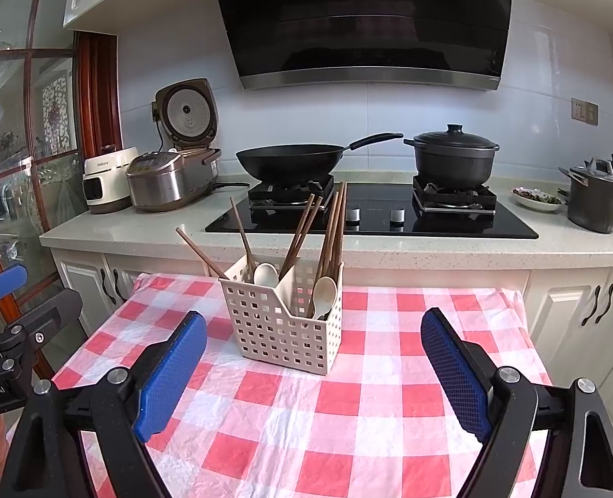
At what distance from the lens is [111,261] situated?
0.747 m

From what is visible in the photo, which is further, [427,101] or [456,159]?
[427,101]

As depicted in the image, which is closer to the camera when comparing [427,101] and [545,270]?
[545,270]

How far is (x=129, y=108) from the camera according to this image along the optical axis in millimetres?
1132

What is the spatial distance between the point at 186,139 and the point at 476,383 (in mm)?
1220

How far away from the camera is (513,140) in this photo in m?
0.890

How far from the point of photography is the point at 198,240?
0.649 meters

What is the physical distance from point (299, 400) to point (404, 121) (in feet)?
3.149

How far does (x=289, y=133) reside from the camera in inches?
41.73

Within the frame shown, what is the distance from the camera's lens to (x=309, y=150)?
911mm

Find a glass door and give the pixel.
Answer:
(8,133)

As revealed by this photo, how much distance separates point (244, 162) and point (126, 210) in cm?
54.2

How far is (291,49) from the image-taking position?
2.597 feet

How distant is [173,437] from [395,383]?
0.307m

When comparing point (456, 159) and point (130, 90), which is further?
point (130, 90)

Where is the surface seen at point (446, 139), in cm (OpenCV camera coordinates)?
(34.9, -27.1, 65.1)

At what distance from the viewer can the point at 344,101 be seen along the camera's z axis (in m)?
0.971

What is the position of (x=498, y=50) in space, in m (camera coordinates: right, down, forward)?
(0.603, -0.620, 0.638)
